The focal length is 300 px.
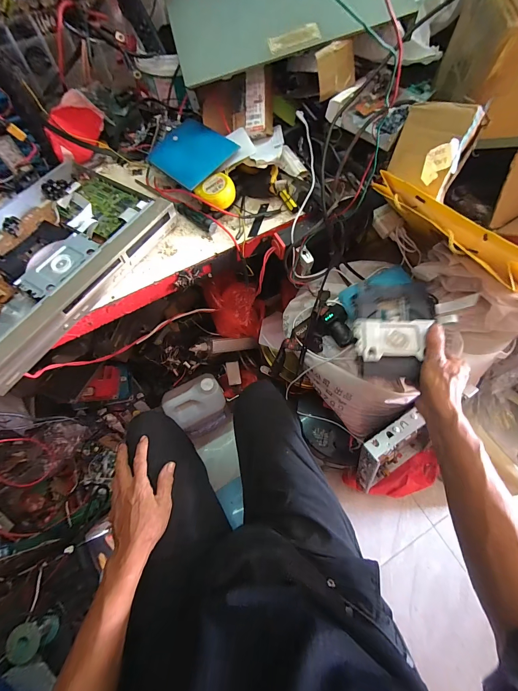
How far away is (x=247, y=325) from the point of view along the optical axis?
82.3cm

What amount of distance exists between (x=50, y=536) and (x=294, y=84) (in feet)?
3.800

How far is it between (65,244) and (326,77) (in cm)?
54.3

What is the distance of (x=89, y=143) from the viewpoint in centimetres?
66.9

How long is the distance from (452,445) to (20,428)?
107.3 cm

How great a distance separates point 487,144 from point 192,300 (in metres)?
0.769

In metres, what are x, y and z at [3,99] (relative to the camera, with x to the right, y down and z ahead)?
(-0.435, -0.419, 0.514)

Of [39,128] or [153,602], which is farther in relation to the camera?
[39,128]

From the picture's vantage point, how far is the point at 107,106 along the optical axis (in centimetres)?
64.9

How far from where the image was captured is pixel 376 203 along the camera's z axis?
65.5cm

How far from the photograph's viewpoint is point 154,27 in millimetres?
600

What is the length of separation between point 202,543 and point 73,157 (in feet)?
2.629

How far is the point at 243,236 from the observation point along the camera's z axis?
58.4cm

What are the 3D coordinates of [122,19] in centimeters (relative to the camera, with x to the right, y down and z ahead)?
(-27.0, -64.7, 59.8)

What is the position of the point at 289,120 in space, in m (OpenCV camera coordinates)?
(0.066, -0.490, 0.657)

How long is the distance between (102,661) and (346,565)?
34.2 cm

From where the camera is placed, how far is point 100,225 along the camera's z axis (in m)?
0.560

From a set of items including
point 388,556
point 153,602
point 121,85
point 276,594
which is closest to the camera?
point 276,594

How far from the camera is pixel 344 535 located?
1.636ft

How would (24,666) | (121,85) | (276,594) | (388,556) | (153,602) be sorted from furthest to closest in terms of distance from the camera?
(388,556), (121,85), (24,666), (153,602), (276,594)

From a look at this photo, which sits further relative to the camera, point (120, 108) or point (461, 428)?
point (120, 108)

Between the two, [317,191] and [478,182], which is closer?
[317,191]

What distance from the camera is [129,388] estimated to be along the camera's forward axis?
36.76 inches
